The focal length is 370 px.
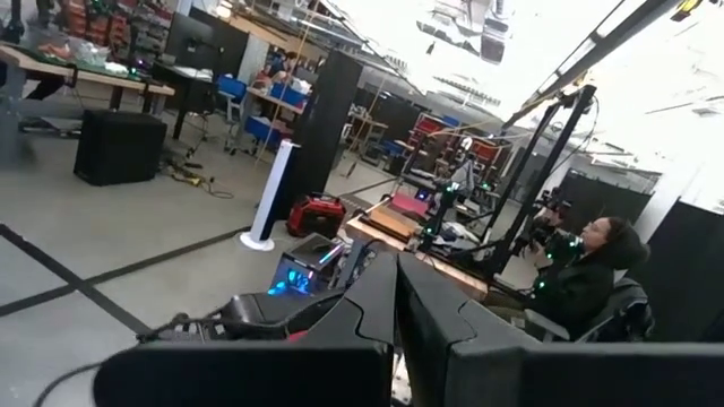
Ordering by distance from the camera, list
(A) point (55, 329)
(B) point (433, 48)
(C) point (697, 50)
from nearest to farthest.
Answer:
(A) point (55, 329) < (C) point (697, 50) < (B) point (433, 48)

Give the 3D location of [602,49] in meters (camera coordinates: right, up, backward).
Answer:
(1.662, 1.100, -2.530)

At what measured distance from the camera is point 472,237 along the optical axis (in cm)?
239.7

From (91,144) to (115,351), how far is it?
78.70 inches

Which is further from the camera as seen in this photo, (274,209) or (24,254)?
(274,209)

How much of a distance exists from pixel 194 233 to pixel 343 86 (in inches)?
73.53

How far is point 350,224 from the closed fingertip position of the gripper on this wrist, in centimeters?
184.4

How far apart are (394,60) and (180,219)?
11.812ft

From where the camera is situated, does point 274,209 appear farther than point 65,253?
Yes

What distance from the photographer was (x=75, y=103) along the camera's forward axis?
121.29 inches

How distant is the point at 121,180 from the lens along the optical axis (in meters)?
3.174

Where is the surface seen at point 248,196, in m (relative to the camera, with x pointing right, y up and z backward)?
(-1.309, 0.119, -4.133)

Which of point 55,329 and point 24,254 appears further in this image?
point 24,254

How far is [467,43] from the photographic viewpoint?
4802mm

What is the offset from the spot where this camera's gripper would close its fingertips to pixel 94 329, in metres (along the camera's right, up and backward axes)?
(-1.297, -0.568, -1.619)

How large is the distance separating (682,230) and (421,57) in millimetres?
3560

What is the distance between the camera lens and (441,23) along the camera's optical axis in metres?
4.848

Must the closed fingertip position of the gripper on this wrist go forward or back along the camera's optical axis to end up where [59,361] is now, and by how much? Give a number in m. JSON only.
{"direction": "forward", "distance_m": 1.411}

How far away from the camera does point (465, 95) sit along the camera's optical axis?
499.6 centimetres

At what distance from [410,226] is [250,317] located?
5.817 ft

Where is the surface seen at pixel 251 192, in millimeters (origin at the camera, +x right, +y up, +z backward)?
(-1309, 162, -4261)

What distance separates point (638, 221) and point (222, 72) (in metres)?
5.300

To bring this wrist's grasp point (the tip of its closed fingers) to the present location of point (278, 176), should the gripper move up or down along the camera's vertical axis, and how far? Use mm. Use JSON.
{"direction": "up", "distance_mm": 265}

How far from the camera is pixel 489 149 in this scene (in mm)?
4817

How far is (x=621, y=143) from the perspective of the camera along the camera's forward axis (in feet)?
14.303

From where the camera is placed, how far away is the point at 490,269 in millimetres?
1947

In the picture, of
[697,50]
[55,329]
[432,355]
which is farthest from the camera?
[697,50]
